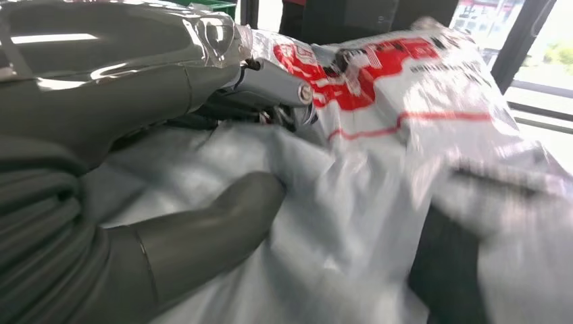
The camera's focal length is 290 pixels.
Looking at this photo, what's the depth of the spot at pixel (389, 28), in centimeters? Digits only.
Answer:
29
